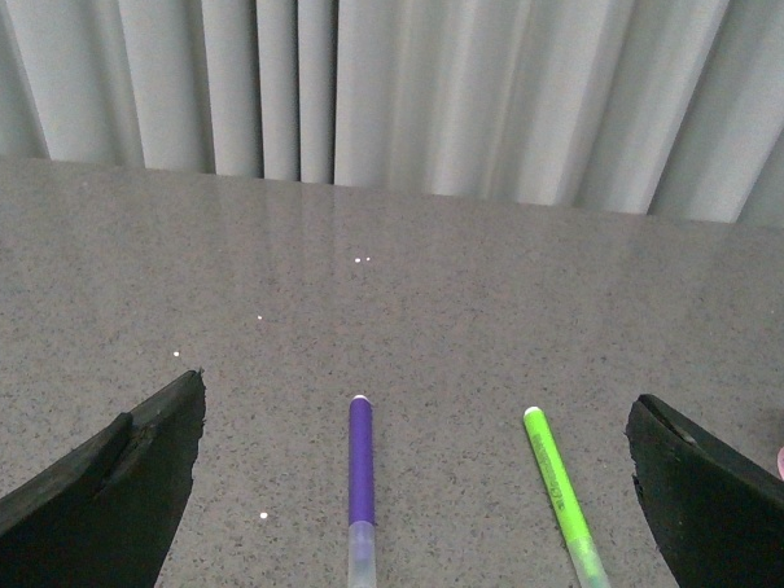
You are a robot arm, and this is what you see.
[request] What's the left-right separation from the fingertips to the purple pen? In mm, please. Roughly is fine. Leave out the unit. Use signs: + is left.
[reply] 13
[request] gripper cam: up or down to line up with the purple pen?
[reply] down
